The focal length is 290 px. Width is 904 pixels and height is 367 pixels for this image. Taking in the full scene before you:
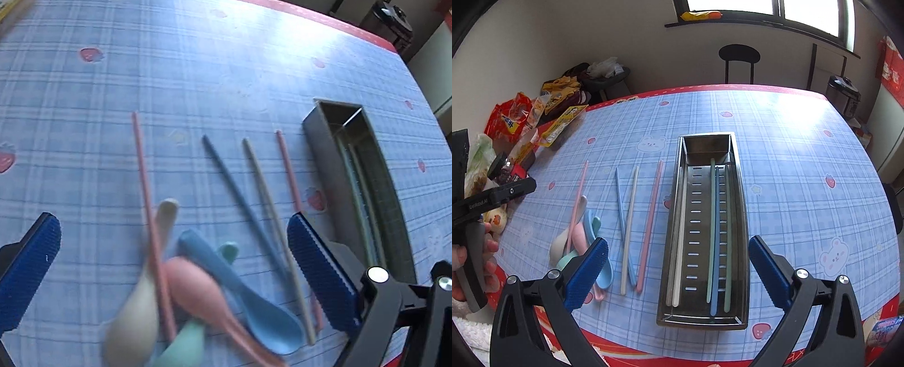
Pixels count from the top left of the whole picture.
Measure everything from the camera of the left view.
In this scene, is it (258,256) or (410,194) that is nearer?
(258,256)

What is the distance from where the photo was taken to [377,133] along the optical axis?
41.3 centimetres

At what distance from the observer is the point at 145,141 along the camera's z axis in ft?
0.859

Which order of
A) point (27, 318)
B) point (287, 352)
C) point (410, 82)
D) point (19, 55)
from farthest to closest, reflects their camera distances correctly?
point (410, 82) → point (19, 55) → point (287, 352) → point (27, 318)

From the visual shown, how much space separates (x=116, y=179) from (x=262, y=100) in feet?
0.665

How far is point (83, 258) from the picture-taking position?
20.2 centimetres

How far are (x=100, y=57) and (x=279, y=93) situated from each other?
9.07 inches

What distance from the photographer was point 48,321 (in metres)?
0.171

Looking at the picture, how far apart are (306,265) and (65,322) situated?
7.28 inches

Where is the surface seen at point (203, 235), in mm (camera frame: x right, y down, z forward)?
(-19, 46, 249)

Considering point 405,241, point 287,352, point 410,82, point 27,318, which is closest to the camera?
point 27,318

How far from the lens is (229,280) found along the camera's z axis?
0.224 meters

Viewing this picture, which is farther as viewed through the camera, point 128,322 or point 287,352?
point 287,352

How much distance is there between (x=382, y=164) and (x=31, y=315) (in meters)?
0.401

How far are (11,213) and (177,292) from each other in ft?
0.496

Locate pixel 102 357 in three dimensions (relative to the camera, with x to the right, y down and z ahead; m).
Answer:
(-0.087, 0.142, 0.177)

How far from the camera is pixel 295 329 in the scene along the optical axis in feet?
0.733

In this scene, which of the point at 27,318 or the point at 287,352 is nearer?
the point at 27,318

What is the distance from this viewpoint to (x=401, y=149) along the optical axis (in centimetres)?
42.9

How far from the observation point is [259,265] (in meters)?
0.258

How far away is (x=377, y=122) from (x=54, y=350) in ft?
1.697

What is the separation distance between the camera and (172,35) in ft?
1.101

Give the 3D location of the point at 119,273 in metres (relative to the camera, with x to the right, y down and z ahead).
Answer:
(-0.082, 0.075, 0.209)
